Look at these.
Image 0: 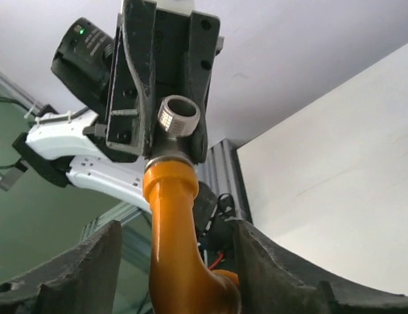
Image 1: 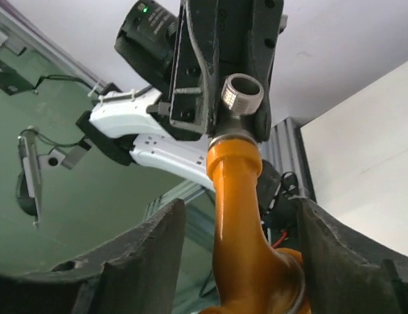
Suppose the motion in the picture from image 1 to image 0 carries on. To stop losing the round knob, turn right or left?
left

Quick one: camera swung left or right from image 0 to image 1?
left

